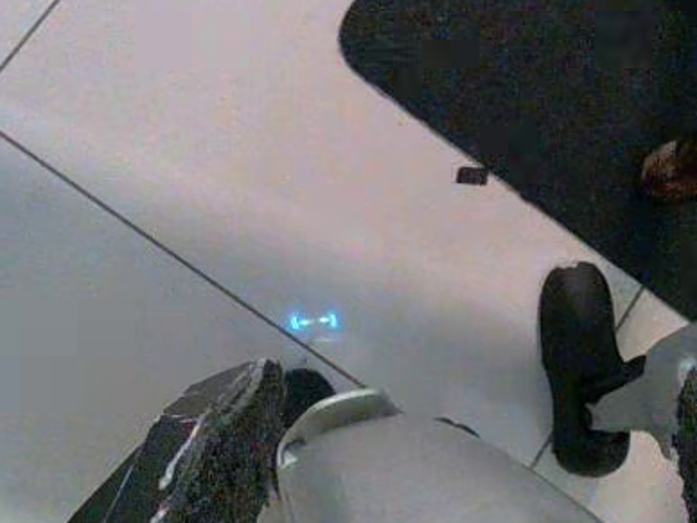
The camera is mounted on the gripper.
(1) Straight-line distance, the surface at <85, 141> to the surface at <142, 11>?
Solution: 12.5 cm
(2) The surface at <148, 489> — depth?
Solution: 8.1 cm
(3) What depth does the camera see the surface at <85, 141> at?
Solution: 63.8 cm
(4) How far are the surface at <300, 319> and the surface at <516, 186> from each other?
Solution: 23.6 cm
